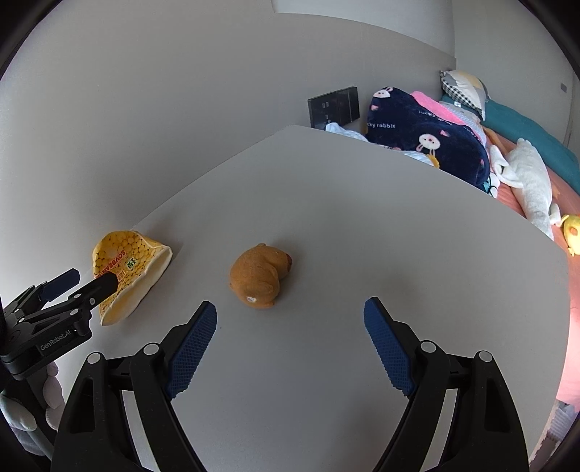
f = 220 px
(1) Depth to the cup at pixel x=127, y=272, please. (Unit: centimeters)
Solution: 17.8 centimeters
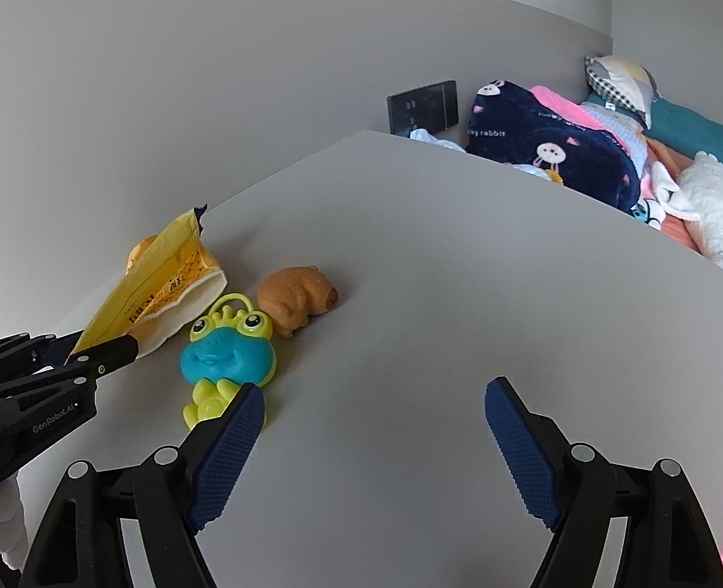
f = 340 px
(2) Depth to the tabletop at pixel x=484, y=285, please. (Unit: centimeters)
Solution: 20.5 centimeters
